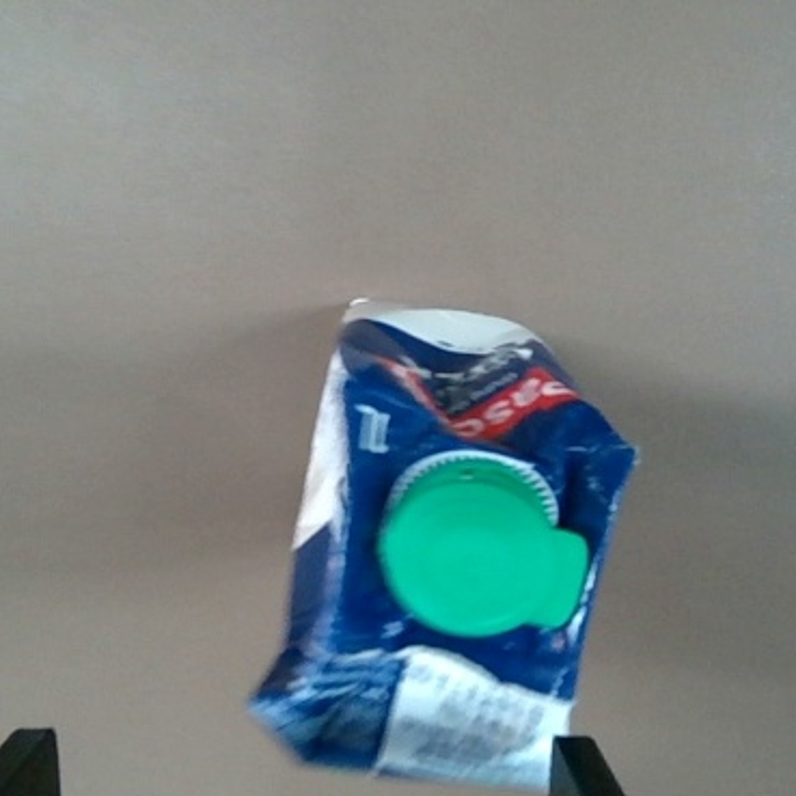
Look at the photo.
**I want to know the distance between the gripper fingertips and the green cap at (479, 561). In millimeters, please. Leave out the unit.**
52

